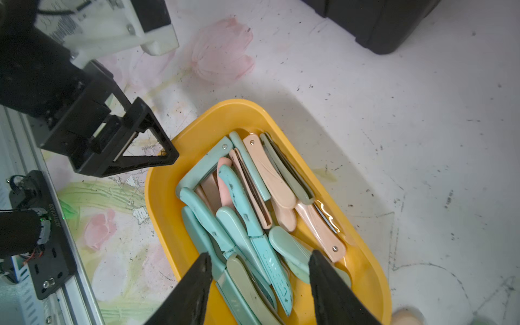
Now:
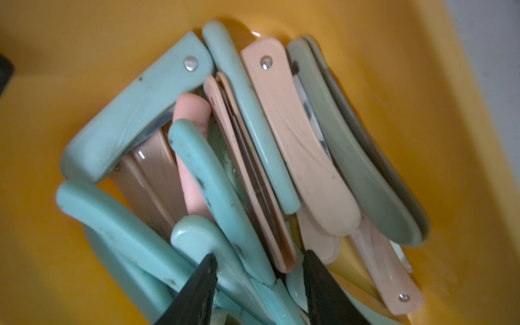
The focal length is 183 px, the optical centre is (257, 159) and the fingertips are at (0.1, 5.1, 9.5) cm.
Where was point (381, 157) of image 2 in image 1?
[297, 175]
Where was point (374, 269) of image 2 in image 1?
[315, 232]
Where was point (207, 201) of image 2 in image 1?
[232, 195]
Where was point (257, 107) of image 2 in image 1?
[250, 158]
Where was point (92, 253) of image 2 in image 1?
[183, 225]
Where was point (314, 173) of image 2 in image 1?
[273, 181]
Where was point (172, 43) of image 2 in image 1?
[218, 141]
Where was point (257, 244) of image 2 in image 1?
[253, 213]
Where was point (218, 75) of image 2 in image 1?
[235, 149]
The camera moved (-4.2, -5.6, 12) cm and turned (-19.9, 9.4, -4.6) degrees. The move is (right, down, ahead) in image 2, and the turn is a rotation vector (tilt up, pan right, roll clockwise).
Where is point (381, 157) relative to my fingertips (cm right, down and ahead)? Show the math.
Same point in image 1: (297, 175)
Lens distortion: small
With the camera's turn undone = (297, 175) rotated by (19.9, -9.4, 4.6) degrees = (268, 113)
Shift in x = 268 − 381 = -113 px
Pixels from centre = 268 − 257 = 11 px
Depth = (focal length × move right − pixels from centre × move ahead) ÷ shift = (183 × (-4.2) − 11 × 12) ÷ (-113) = (-768.6 − 132) ÷ (-113) = -900.6 ÷ (-113) = 8.0 cm
Right of the camera = (x − centre x) × depth ÷ focal length = (381 − 257) × 8.0 ÷ 183 = 5.4 cm
Down from the camera = (y − centre y) × depth ÷ focal length = (157 − 159) × 8.0 ÷ 183 = -0.1 cm
From the fingertips = (right, down, depth) − fingertips = (5.4, -0.1, 8.0) − (0.1, 5.1, 9.5) = (5.3, -5.2, -1.5) cm
Between the fingers? no
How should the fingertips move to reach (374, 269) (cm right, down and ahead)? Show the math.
Same point in image 1: (315, 232)
Lens distortion: small
With the camera's turn undone = (315, 232) rotated by (19.9, -9.4, 4.6) degrees = (277, 166)
Shift in y = 166 − 269 = -103 px
Pixels from centre = 166 − 159 = 7 px
Depth = (focal length × move down − pixels from centre × move ahead) ÷ shift = (183 × (-5.6) − 7 × 12) ÷ (-103) = (-1024.8 − 84) ÷ (-103) = -1108.8 ÷ (-103) = 10.8 cm
Right of the camera ≈ 7.0 cm
Down from the camera ≈ 6.1 cm
From the fingertips = (right, down, depth) − fingertips = (7.0, 6.1, 10.8) − (0.1, 5.1, 9.5) = (6.9, 1.0, 1.3) cm
Between the fingers? no
